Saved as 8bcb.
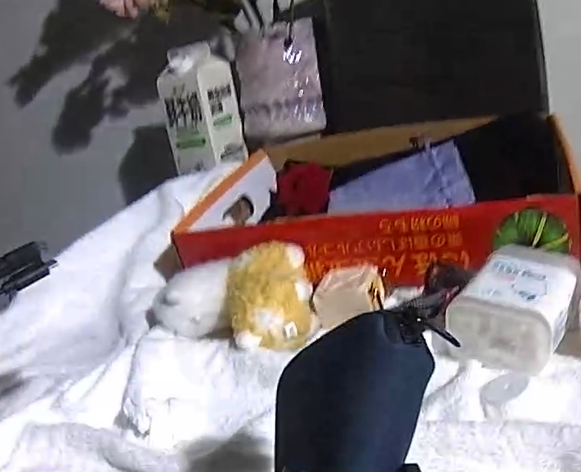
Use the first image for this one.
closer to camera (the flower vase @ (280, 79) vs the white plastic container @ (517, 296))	The white plastic container.
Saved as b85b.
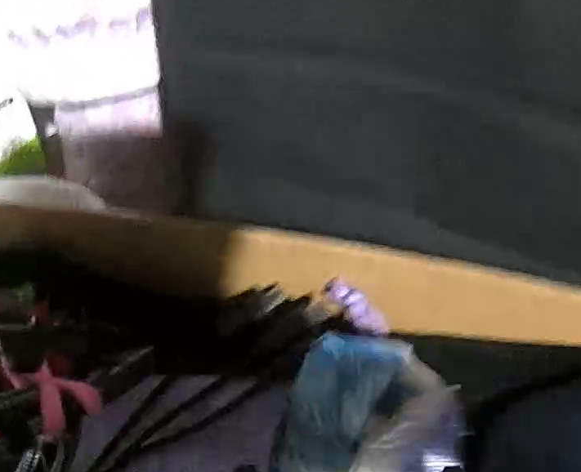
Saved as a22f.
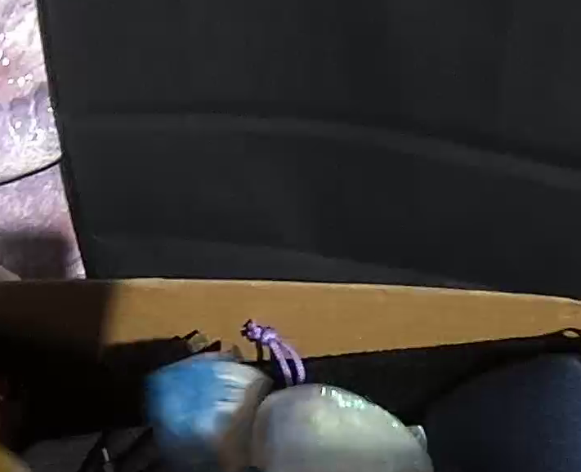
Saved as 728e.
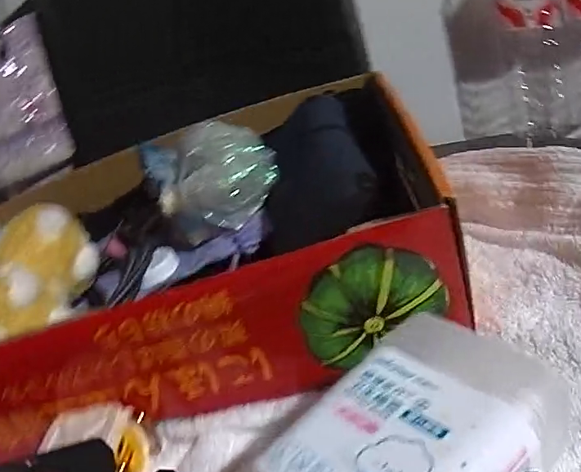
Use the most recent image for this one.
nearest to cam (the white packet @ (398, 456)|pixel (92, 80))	The white packet @ (398, 456).
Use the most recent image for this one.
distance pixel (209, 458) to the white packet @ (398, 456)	10.9 centimetres.
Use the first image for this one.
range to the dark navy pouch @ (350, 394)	12.9 centimetres.
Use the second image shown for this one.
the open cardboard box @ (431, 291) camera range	17.4 centimetres.
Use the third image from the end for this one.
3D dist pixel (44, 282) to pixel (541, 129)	18.6 centimetres.
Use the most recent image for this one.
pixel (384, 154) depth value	33.6 centimetres.
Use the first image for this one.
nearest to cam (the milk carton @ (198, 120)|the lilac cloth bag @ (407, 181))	The lilac cloth bag.
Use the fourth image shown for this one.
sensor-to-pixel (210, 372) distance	23.5 centimetres.
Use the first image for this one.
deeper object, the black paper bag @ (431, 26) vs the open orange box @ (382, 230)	The black paper bag.
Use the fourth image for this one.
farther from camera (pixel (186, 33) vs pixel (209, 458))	Pixel (186, 33).
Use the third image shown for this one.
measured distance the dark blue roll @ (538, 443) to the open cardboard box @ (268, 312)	9.1 centimetres.
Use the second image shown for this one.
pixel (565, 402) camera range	14.2 centimetres.
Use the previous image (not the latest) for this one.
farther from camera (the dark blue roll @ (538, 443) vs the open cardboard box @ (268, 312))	The open cardboard box.
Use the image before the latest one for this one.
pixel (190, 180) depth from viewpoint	25.8 centimetres.
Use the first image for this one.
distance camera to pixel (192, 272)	44.8 centimetres.
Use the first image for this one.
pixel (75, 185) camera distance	113.3 centimetres.
